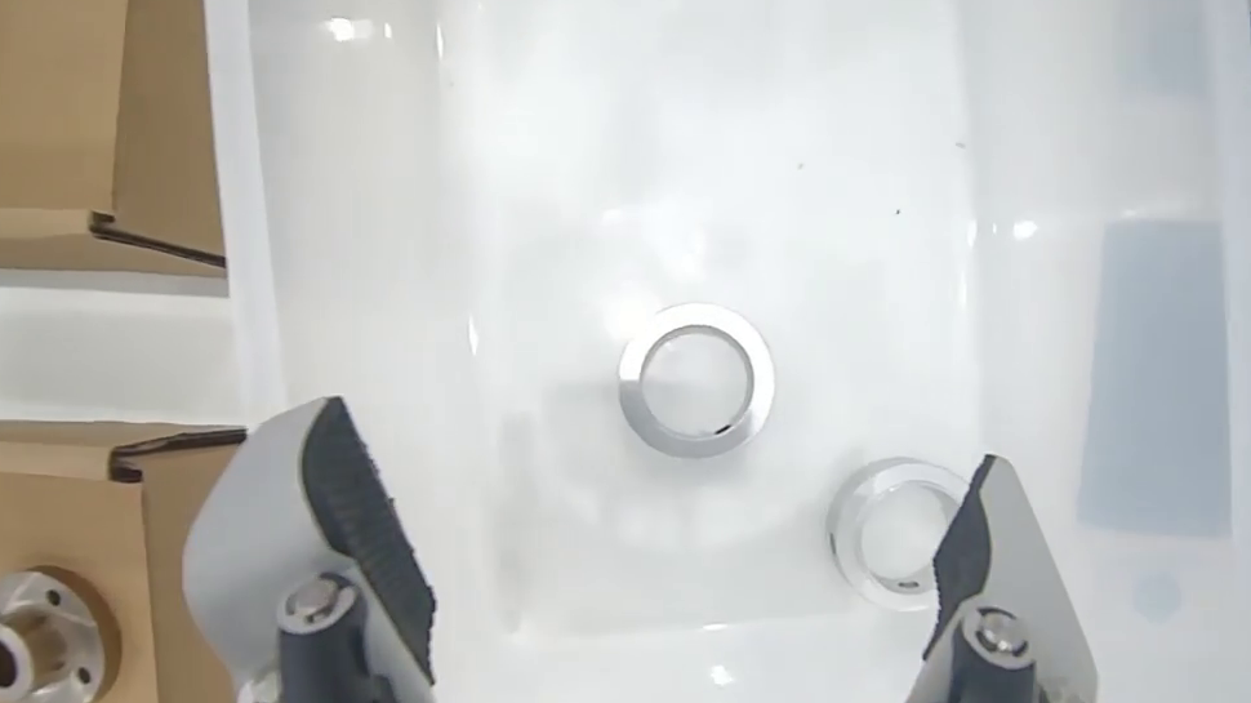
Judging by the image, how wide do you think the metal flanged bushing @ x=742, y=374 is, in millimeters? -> Around 50 mm.
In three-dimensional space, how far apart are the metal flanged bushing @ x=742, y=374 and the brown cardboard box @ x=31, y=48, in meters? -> Around 0.275 m.
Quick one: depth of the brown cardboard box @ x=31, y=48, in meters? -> Around 0.196 m.
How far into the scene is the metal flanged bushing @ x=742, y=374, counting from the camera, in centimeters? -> Around 20.8 cm.
